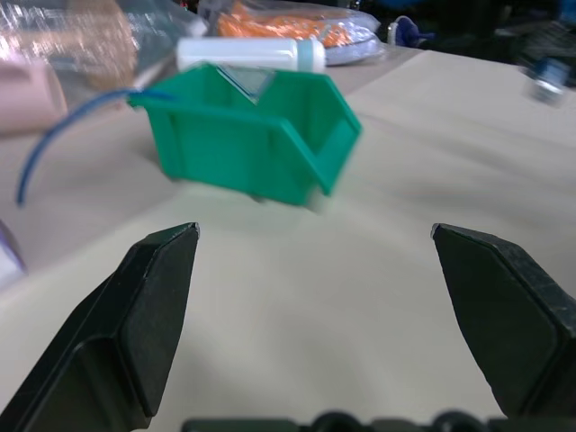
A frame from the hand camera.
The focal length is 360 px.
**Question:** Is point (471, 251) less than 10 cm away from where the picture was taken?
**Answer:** yes

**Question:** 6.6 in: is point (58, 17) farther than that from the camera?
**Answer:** yes

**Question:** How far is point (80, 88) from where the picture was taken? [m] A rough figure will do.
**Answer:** 0.38 m, roughly.

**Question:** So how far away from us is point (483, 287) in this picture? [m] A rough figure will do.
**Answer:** The depth is 0.08 m.

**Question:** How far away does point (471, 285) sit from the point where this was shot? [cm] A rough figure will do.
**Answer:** About 8 cm from the camera.

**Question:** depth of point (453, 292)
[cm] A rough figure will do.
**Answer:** 9 cm, roughly.

